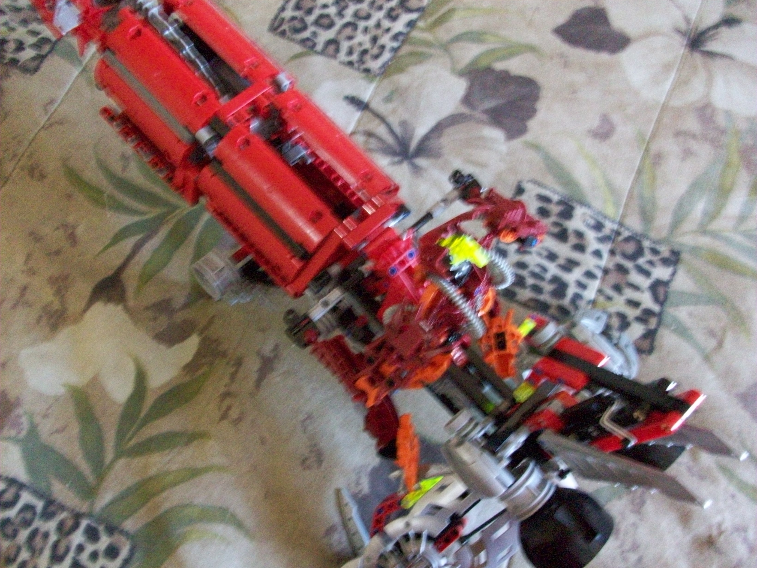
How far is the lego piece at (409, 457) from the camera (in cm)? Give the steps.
Edges: (410, 413), (407, 490)
Actual size: about 4.7 cm
Size in the image = sqrt((410 - 407)^2 + (490 - 413)^2) = 77 px
Focal length: about 740 px
Depth = focal length * actual size / size in the image = 740 * 4.7 / 77 = 45.2 cm
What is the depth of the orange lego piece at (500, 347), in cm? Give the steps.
Edges: (509, 309), (509, 377)
Actual size: about 4.3 cm
Size in the image = 377 - 309 = 68 px
Depth = focal length * actual size / size in the image = 740 * 4.3 / 68 = 46.8 cm
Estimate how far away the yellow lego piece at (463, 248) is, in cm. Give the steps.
Edges: (436, 243), (491, 258)
Actual size: about 3.5 cm
Size in the image = sqrt((491 - 436)^2 + (258 - 243)^2) = 57 px
Depth = focal length * actual size / size in the image = 740 * 3.5 / 57 = 45.4 cm
